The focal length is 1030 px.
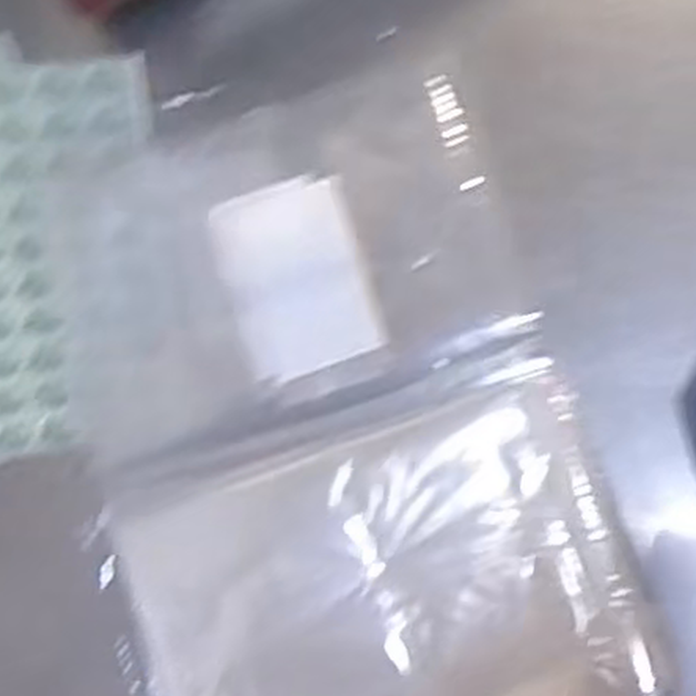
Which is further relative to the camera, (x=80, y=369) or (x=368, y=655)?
(x=80, y=369)

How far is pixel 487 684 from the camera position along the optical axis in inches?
20.53

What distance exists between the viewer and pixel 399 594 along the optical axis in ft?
1.758

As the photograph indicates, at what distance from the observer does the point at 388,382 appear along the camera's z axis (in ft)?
1.831

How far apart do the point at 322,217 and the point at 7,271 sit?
0.186m

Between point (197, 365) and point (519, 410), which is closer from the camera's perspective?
point (519, 410)

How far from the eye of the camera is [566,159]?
568mm

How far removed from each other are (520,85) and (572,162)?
49 mm

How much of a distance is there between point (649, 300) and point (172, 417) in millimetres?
273

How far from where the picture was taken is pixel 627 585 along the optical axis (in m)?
0.499

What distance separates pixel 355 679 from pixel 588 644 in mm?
125

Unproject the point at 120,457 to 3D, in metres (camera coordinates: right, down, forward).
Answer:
(-0.124, 0.064, 0.601)

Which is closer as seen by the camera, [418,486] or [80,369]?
[418,486]

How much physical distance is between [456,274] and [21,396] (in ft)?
0.842

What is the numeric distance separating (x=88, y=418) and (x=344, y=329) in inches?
6.20

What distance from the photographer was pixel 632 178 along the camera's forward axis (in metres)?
0.563

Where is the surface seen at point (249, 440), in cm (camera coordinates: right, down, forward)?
(-5.2, 5.2, 57.9)

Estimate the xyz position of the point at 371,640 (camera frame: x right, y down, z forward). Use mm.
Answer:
(12, 154, 534)

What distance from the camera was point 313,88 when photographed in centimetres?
60.2

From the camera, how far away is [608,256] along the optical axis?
1.853 ft

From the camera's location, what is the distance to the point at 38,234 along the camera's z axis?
0.633 meters
